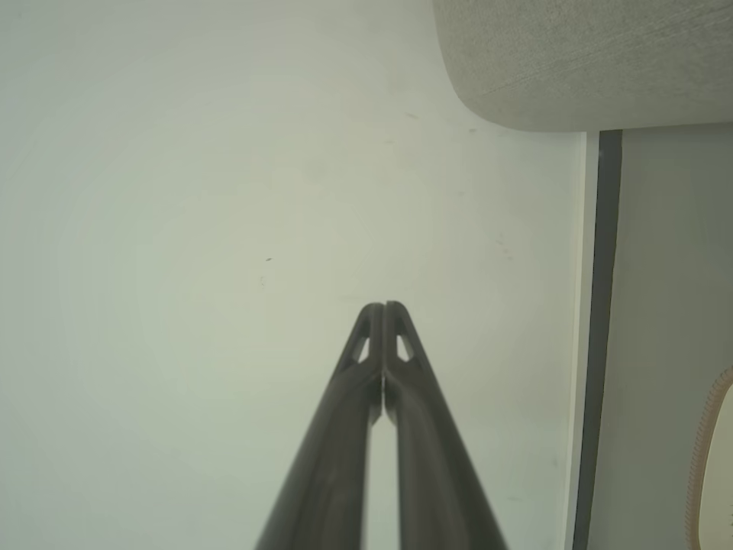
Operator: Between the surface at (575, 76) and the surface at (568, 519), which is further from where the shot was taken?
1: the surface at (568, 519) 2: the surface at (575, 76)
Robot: 1
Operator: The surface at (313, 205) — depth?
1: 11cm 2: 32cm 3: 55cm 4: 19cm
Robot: 3
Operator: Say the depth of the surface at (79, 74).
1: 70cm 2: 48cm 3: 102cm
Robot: 2
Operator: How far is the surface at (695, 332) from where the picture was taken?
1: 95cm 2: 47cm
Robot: 2
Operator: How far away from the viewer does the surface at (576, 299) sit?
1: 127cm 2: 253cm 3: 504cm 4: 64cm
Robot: 4
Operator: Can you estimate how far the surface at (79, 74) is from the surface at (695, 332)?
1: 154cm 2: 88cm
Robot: 2
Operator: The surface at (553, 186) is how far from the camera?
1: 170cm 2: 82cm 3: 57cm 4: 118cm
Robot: 3
